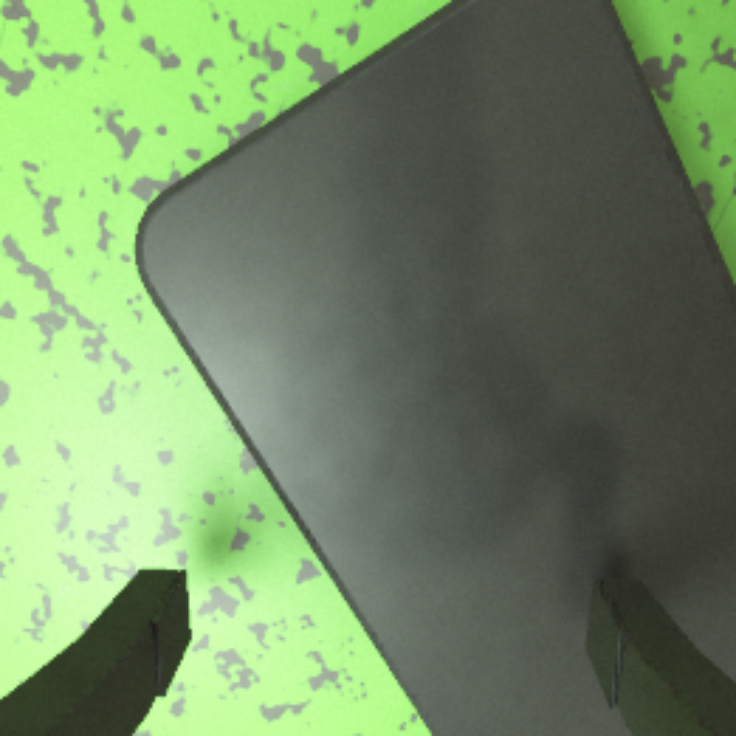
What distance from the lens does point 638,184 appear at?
0.397 ft

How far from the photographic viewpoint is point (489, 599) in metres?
0.133

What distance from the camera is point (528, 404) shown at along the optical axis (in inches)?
5.00

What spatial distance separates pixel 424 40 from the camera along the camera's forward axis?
12.0 cm

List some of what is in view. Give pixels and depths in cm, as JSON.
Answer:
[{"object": "phone", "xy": [528, 427], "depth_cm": 12.8}]
